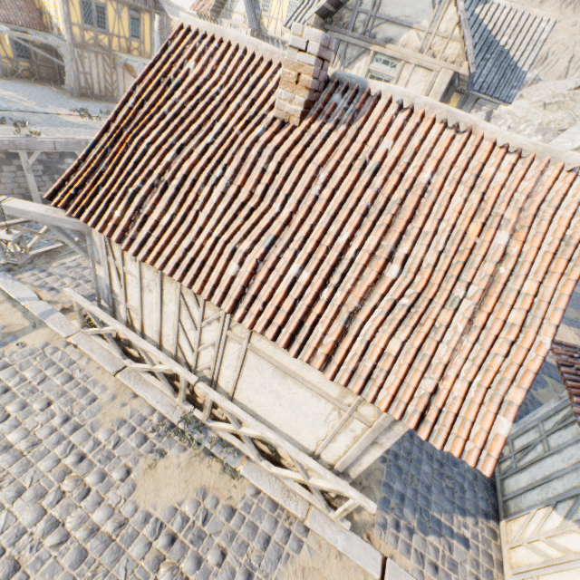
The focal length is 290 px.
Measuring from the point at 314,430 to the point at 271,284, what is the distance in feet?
8.19

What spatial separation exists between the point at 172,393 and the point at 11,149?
14566 mm

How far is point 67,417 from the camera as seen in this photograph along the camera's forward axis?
5.22 m

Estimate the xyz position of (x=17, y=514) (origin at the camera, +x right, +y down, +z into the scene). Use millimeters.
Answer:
(-3881, 3196, 4133)

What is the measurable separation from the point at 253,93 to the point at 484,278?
4.71m

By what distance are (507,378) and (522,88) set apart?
59573 mm

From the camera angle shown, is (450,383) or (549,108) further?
(549,108)

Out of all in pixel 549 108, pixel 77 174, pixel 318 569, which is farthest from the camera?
pixel 549 108

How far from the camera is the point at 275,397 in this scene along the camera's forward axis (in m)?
4.79

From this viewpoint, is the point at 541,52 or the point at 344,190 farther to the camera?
the point at 541,52

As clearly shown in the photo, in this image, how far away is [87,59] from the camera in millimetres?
19547

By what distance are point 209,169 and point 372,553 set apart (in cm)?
694

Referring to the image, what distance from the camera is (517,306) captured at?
3717 millimetres

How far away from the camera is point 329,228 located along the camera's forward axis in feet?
14.0

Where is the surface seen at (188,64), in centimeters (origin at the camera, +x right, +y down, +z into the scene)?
(-184, -410, 528)

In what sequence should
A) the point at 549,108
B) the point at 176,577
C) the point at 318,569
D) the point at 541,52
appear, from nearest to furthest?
the point at 176,577, the point at 318,569, the point at 549,108, the point at 541,52

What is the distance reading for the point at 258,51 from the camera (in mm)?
5172

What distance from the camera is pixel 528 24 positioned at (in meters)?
11.2

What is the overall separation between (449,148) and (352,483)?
619cm

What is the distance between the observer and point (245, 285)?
4207mm

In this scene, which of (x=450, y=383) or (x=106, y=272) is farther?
(x=106, y=272)

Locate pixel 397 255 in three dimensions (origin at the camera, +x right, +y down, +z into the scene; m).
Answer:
(1.51, -0.49, 4.08)

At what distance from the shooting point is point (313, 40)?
409cm
